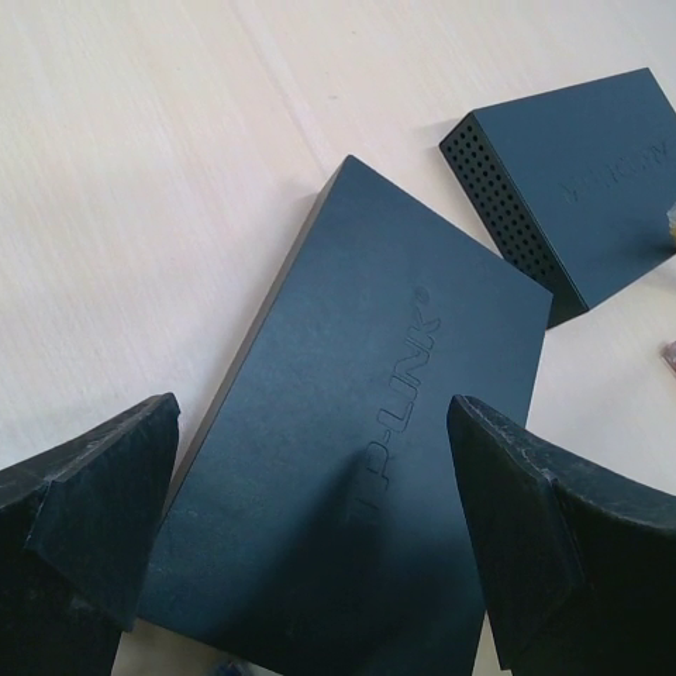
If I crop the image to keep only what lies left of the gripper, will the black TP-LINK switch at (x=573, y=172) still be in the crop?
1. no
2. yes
1
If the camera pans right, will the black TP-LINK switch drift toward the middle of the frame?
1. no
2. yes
2
